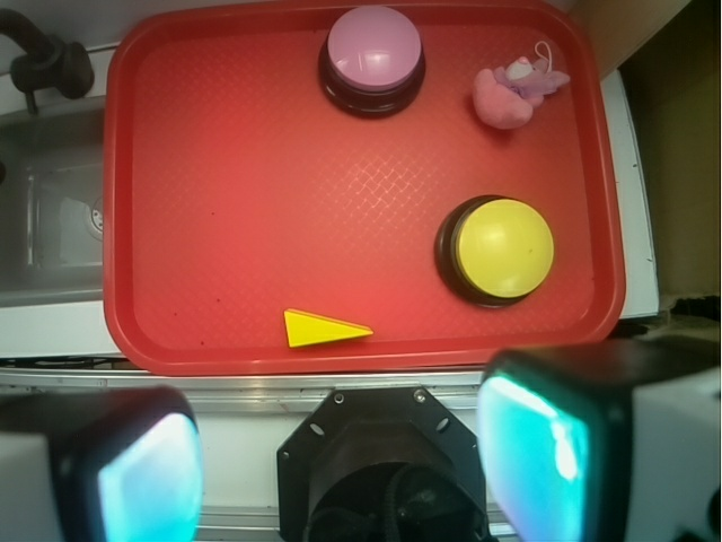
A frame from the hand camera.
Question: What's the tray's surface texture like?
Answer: It has a fine, raised crisscross texture.

Question: How far would I have to move to get from the yellow-topped button seen at (499, 252) to the pink button seen at (372, 58) in a straight line in cm?
Answer: around 17.8 cm

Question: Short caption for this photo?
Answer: Buttons and toys on a tray

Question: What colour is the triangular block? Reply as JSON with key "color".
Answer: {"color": "yellow"}

